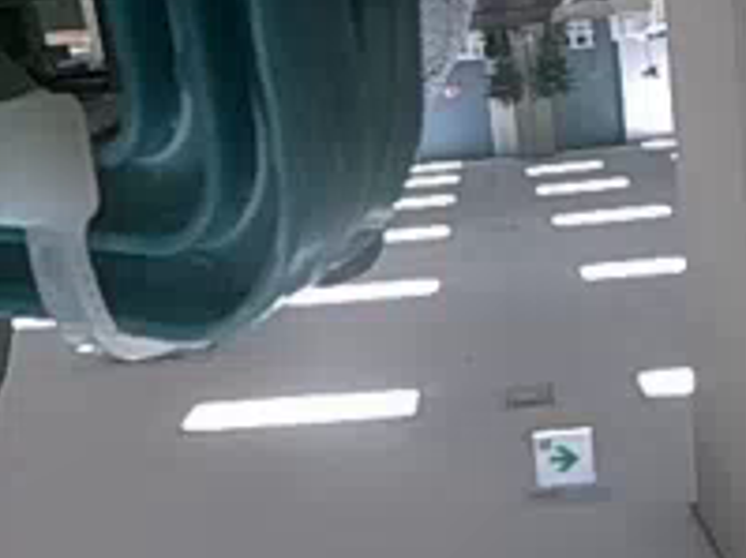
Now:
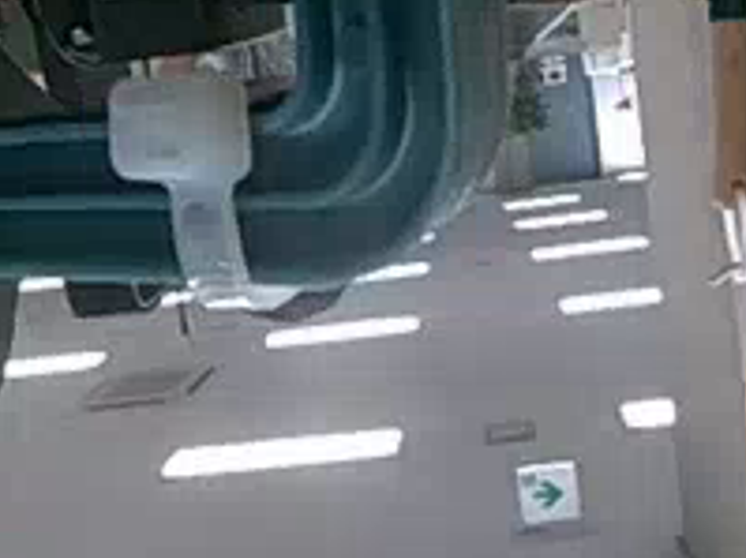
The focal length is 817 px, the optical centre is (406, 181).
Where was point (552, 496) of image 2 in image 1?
[568, 460]
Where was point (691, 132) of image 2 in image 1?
[723, 103]
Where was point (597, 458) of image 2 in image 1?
[614, 425]
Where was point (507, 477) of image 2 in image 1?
[523, 441]
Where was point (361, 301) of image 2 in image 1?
[381, 262]
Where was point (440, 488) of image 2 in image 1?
[456, 450]
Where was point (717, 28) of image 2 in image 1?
out of view
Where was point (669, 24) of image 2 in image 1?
out of view
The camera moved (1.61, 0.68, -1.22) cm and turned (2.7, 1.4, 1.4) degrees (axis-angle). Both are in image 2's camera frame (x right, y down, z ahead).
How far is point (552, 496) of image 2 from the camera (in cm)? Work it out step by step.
Same point in image 1: (568, 460)
Lens distortion: small
With the camera's turn undone = (568, 460) rotated by (-2.7, -1.4, -1.4) degrees = (557, 498)
Shift in x = 557 − 552 = 5 px, too small to triangulate
Depth by eye ≈ 306.6 cm
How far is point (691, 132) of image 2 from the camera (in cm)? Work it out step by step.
Same point in image 1: (723, 103)
Lens distortion: small
With the camera's turn undone = (723, 103) rotated by (-2.7, -1.4, -1.4) degrees = (698, 135)
Shift in x = 698 − 691 = 7 px, too small to triangulate
Depth by eye ≈ 231.7 cm
